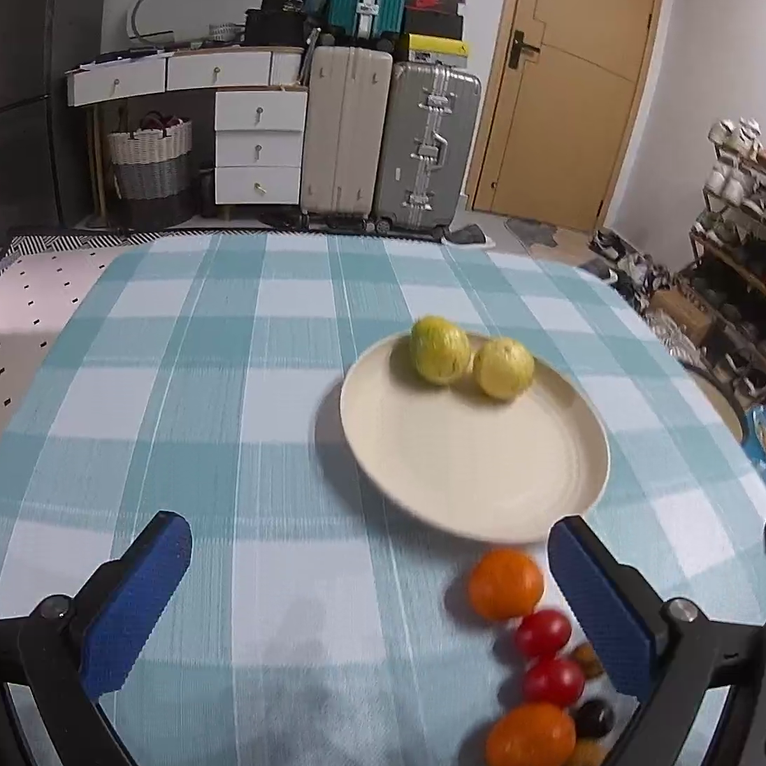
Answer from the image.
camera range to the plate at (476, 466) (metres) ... 0.326
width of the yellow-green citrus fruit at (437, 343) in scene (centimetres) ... 5.1
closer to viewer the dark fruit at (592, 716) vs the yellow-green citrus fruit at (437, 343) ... dark fruit
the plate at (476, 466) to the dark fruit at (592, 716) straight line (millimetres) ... 207
